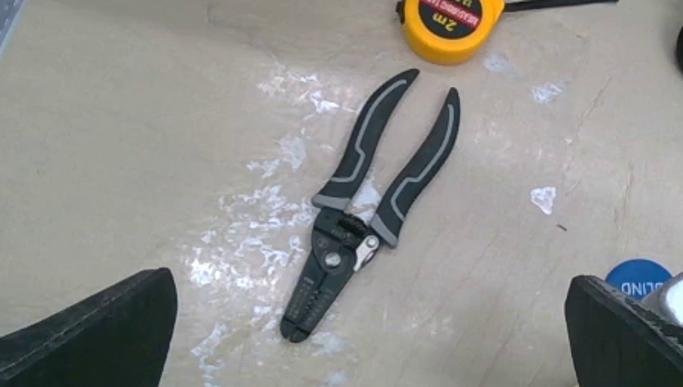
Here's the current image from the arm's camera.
Question: Can you measure the spot at (356,337) to the spot at (133,167)?
[A] 11.2 inches [B] 6.4 inches
Answer: B

Question: Looking at this photo, what's the depth of the spot at (295,222)?
[A] 15.4 inches [B] 8.2 inches
Answer: A

Question: how far is it the spot at (573,126) to the spot at (284,176)
[A] 12.4 inches [B] 2.5 inches [C] 7.3 inches [D] 4.2 inches
Answer: C

Question: Kindly provide the distance between the spot at (26,123) and the spot at (295,222).
[A] 4.2 inches [B] 6.6 inches
Answer: B

Question: how far away is the spot at (284,176) from the camera in this shot
[A] 36.6 inches [B] 15.7 inches [C] 23.9 inches [D] 55.9 inches
Answer: B

Question: Depth estimate for the spot at (216,277), please.
[A] 139.2 inches [B] 66.4 inches [C] 15.1 inches [D] 31.7 inches
Answer: C

Question: Does the spot at (133,167) fall at a range of less than 9 inches from the camera?
[A] Yes [B] No
Answer: B

Question: In this picture, how far from the camera is the spot at (573,126)?
[A] 16.1 inches [B] 7.6 inches [C] 11.0 inches
Answer: A

